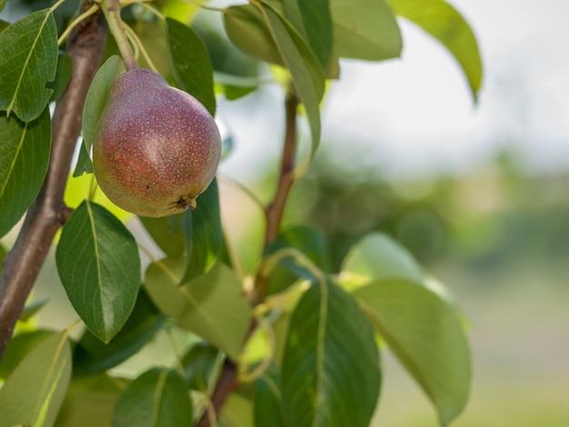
- With the gripper opened to 10 centimeters, will the pear near (154, 145) fit between the fingers?
1. No
2. Yes
- 2
- Could you tell me whether the green leaf near (99, 269) would fit into a gap 2 centimeters wide?
1. No
2. Yes
- 1
- Give me a length estimate for the green leaf near (99, 269).
1. 2 centimeters
2. 7 centimeters
3. 4 centimeters
4. 12 centimeters
- 2
- Tell me the distance between the green leaf near (99, 269) and the pear near (154, 145).
1. 10 centimeters
2. 21 centimeters
- 1
